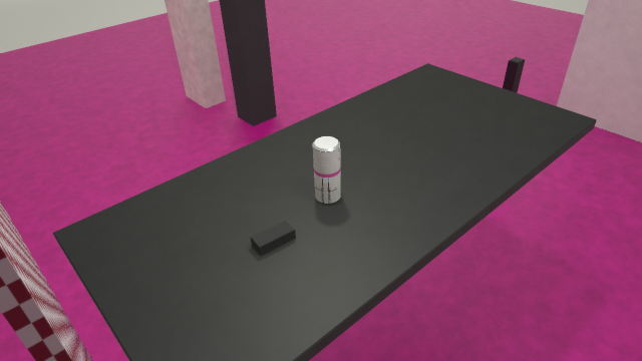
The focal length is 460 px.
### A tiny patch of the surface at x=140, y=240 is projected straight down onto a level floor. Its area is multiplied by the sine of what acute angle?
Approximately 90°

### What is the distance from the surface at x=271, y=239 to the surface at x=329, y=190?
Approximately 16.1 cm

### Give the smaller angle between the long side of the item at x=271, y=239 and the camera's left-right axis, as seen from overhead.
Approximately 36°

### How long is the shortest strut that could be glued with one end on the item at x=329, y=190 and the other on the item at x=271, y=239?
Approximately 9.7 cm

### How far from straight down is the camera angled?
Approximately 53°

